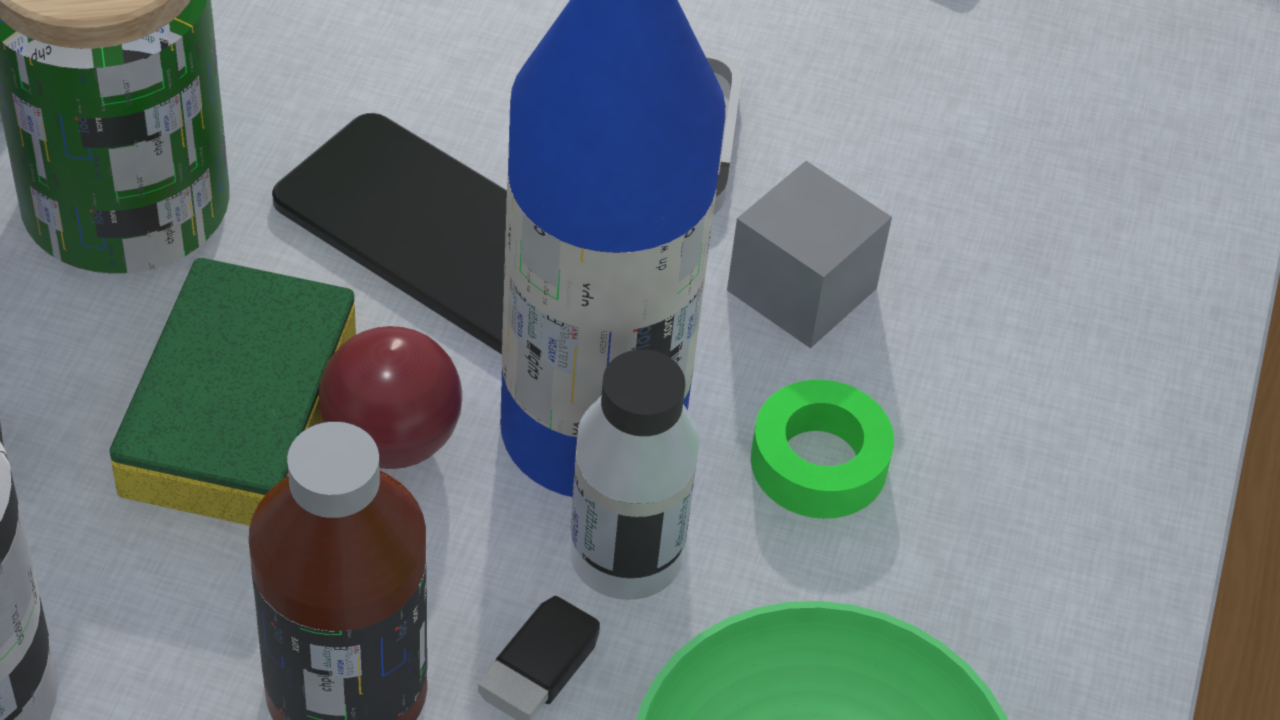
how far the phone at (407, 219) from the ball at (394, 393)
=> That's roughly 13.6 centimetres.
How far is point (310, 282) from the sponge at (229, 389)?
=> Approximately 6.3 centimetres.
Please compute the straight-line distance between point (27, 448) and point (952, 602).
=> That's roughly 37.3 centimetres.
